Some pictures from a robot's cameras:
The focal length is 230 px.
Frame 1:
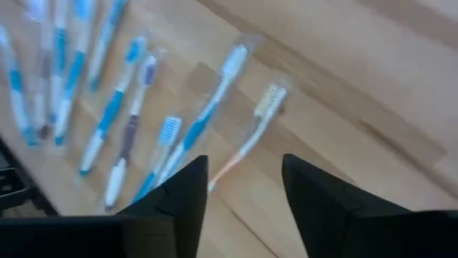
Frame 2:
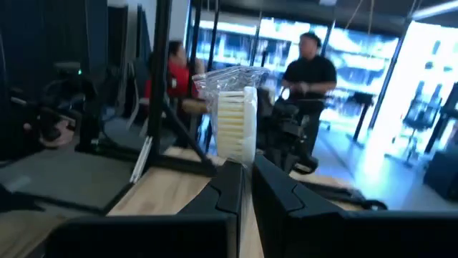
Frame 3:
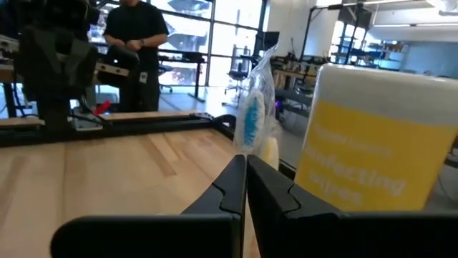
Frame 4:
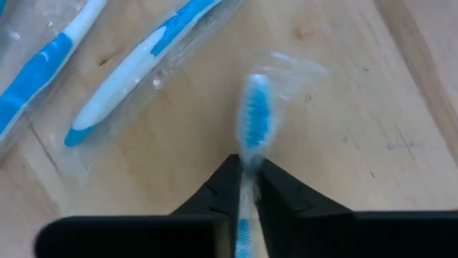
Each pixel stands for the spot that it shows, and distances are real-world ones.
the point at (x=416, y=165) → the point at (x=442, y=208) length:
1.0 inches.
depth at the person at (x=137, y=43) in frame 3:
76.0 inches.
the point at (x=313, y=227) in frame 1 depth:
3.1 inches.
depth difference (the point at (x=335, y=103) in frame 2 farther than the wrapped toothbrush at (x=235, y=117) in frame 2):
166.4 inches.
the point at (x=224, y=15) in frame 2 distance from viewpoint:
154.2 inches.
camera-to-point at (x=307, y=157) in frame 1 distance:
7.5 inches.
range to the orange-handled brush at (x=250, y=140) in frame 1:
8.2 inches.
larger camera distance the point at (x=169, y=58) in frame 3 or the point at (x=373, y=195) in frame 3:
The point at (x=169, y=58) in frame 3.
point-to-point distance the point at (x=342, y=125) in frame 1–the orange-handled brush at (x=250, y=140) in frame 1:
3.0 inches.
